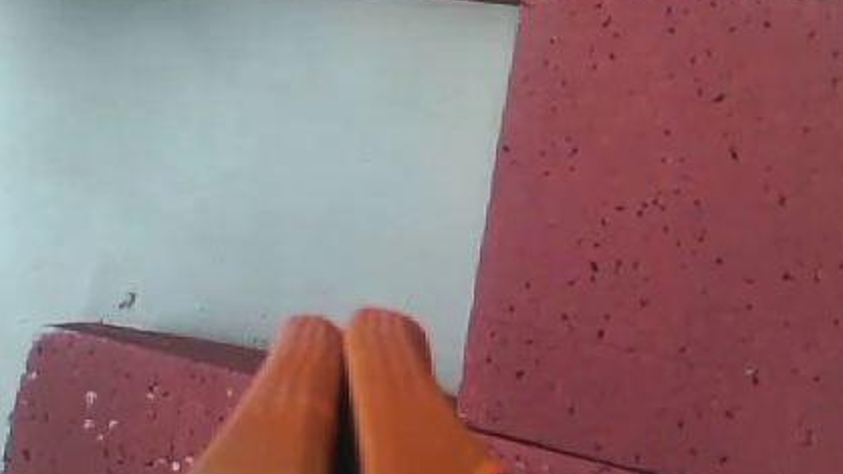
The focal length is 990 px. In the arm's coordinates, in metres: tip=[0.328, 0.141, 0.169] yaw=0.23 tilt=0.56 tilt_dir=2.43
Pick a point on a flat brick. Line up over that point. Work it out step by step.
Flat brick: pixel (739, 228)
Where the gripper would land: (528, 299)
Error right in the picture ≈ 0.049 m
Error up in the picture ≈ 0.018 m
Picture right, in the arm's axes = (cos(yaw), sin(yaw)) = (cos(0.23), sin(0.23)) = (0.974, 0.228)
Picture up, in the arm's axes = (-sin(yaw), cos(yaw)) = (-0.228, 0.974)
Move = error right × picture right + error up × picture up = 0.049 × (0.974, 0.228) + 0.018 × (-0.228, 0.974) = (0.044, 0.029) m
Target = tip + move = (0.328, 0.141) + (0.044, 0.029) = (0.372, 0.170) m
Distance to move = √(0.044² + 0.029²) = 0.053 m
Already lined up (within 0.02 m)? 0.053 ≥ 0.02, so no
